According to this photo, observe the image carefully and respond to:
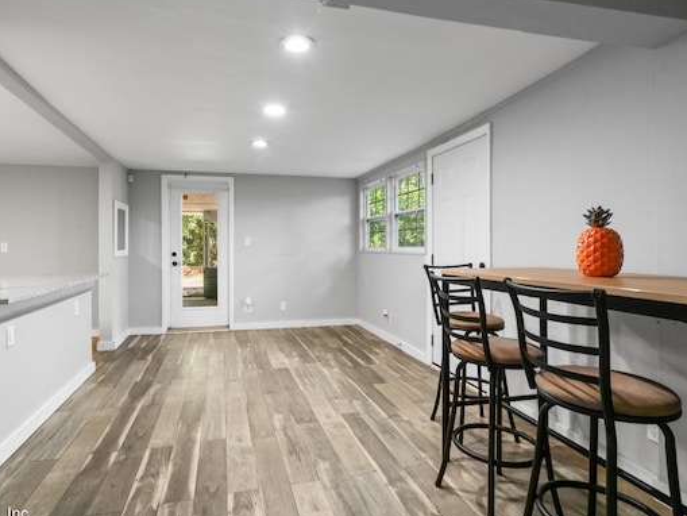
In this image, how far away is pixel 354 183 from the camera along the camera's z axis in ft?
20.0

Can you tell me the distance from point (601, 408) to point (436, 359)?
2756 mm

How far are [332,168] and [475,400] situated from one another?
377 centimetres

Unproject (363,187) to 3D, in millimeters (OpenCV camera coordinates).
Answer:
(273, -1034, 5868)

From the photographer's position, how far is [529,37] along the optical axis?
6.82ft

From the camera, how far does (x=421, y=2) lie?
4.94 ft

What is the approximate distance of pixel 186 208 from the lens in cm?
545

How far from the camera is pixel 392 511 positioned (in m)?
1.79

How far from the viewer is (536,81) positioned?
266cm

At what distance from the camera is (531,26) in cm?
172

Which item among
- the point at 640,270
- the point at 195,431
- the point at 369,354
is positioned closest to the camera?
the point at 640,270

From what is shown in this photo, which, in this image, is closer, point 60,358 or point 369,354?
point 60,358

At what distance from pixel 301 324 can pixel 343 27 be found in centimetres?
451

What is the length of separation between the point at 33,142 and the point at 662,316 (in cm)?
479

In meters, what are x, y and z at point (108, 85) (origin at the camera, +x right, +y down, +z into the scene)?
(-1.51, -1.11, 2.45)

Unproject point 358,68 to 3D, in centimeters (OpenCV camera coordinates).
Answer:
(8, -112, 236)

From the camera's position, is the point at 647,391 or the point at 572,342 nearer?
the point at 647,391

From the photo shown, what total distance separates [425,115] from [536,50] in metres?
1.08

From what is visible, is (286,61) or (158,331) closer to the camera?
(286,61)

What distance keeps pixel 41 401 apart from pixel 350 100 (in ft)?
9.70

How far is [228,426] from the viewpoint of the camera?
2569mm

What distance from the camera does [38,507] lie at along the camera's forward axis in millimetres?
1697

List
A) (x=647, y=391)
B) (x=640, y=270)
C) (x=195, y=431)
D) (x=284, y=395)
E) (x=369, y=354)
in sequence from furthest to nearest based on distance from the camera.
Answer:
(x=369, y=354) → (x=284, y=395) → (x=195, y=431) → (x=640, y=270) → (x=647, y=391)
